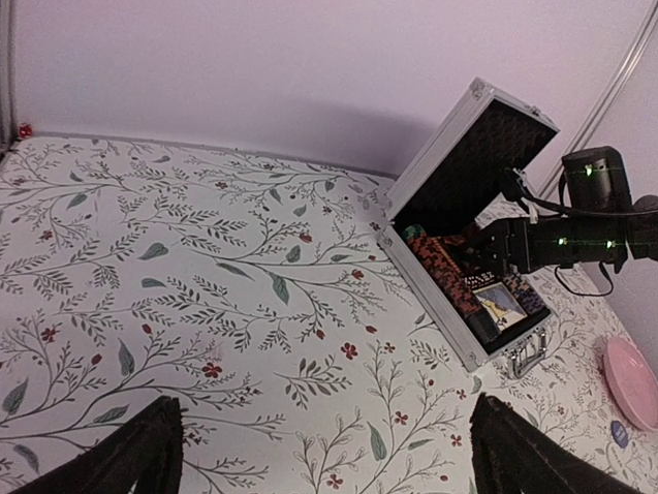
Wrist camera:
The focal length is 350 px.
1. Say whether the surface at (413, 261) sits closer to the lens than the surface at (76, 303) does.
Nope
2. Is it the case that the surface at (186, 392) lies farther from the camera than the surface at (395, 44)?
Nope
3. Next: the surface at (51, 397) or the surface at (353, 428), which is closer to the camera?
The surface at (51, 397)
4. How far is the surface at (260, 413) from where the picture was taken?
244 mm
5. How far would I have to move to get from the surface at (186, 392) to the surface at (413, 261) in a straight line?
287 mm
